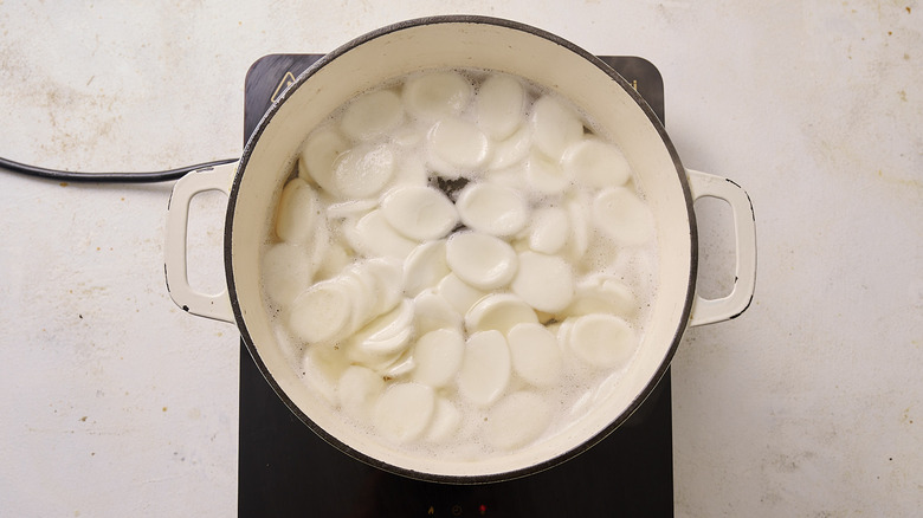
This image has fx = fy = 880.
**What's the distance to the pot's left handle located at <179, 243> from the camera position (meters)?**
The depth is 0.524 meters.

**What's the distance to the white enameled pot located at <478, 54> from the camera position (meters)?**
The depth is 0.601 meters.

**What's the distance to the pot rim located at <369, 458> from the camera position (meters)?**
The depth is 0.497 meters.

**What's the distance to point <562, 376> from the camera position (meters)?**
The depth is 0.586 meters.

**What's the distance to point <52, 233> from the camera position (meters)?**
The depth is 0.666 meters.

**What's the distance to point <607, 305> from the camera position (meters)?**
The depth is 0.593 meters.

